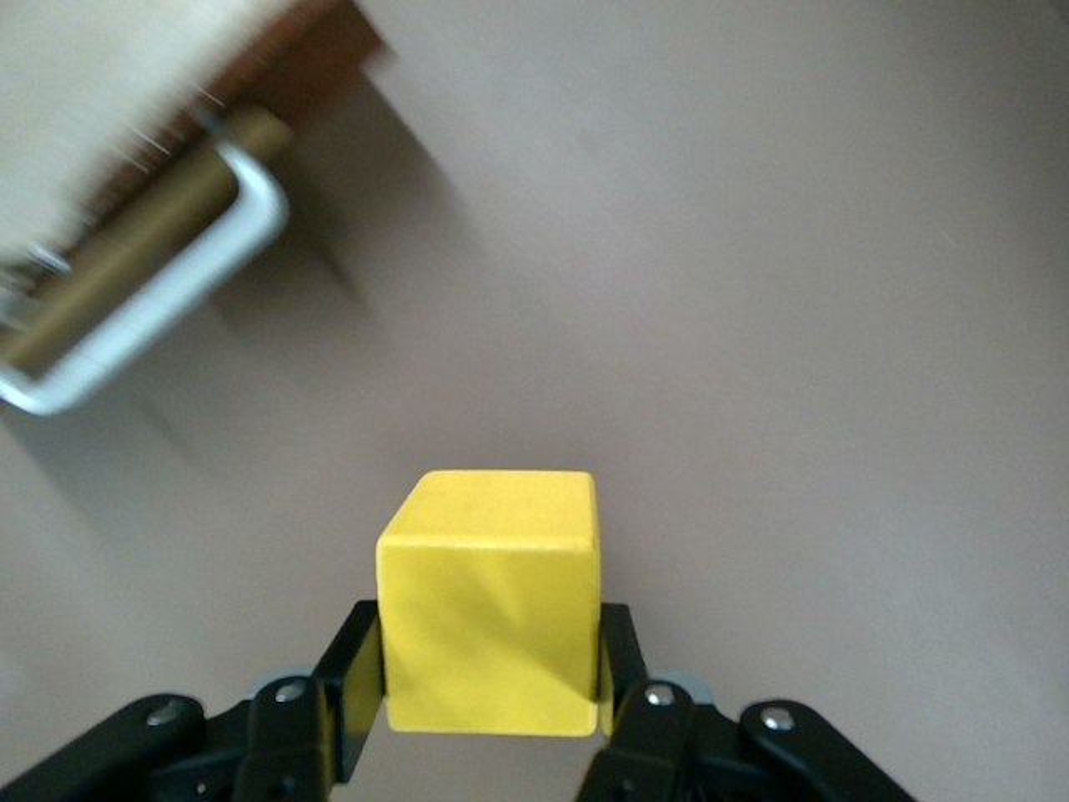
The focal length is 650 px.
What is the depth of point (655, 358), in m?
0.42
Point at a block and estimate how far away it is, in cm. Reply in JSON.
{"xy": [490, 600], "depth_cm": 13.8}
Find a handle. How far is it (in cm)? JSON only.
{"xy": [157, 308], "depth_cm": 29.6}
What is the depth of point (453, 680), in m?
0.14
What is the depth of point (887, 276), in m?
0.40
